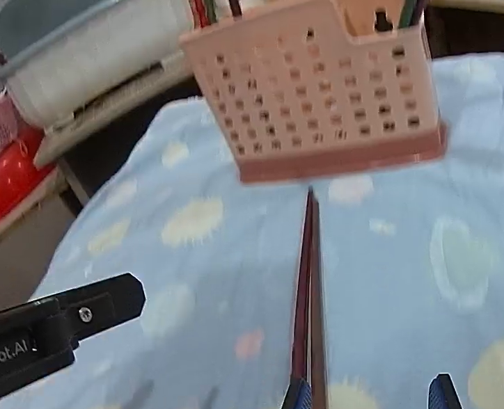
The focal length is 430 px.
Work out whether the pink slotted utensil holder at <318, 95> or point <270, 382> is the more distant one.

the pink slotted utensil holder at <318, 95>

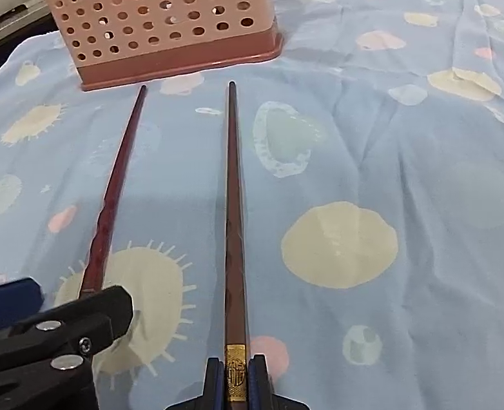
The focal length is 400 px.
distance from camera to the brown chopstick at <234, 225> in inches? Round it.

~7 inches

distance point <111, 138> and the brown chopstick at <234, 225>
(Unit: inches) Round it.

~5 inches

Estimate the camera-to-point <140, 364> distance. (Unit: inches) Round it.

~5 inches

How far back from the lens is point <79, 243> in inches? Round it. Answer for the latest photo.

~7 inches

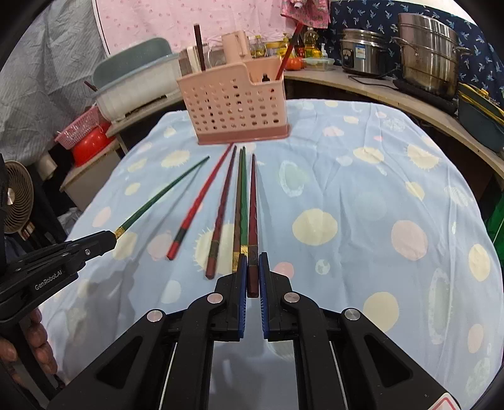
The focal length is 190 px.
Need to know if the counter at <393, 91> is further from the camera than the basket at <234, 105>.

yes

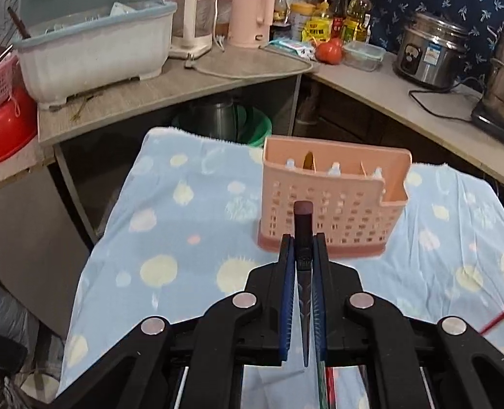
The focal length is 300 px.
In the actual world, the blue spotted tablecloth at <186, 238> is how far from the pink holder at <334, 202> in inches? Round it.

~8 inches

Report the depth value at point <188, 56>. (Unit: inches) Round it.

~31 inches

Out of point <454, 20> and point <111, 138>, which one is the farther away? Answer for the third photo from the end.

point <454, 20>

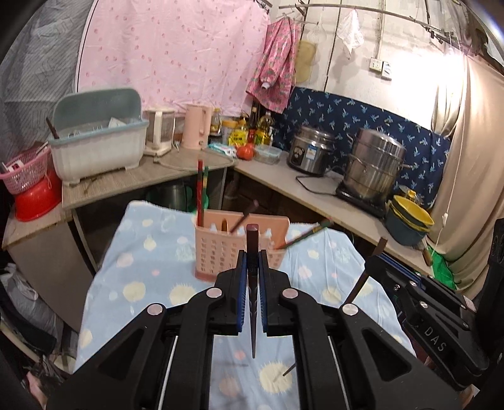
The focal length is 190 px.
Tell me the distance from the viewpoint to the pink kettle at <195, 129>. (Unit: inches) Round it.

~37 inches

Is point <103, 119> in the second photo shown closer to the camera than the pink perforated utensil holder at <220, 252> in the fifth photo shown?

yes

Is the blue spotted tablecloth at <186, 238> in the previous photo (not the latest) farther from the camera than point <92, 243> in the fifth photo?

no

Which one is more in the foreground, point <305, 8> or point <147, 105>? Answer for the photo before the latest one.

point <147, 105>

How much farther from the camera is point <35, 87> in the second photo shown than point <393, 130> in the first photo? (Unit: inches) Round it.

3 inches

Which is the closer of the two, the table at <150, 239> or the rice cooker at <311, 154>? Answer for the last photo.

the table

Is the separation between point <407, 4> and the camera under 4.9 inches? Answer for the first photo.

no

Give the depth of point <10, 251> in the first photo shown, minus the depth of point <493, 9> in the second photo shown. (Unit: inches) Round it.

17 inches

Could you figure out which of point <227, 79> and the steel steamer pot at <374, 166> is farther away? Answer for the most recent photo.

point <227, 79>

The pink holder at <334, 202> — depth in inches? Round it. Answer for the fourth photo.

~13 inches

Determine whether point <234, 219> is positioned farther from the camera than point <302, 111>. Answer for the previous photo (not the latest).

no

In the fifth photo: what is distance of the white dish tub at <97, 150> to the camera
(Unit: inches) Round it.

~19 inches

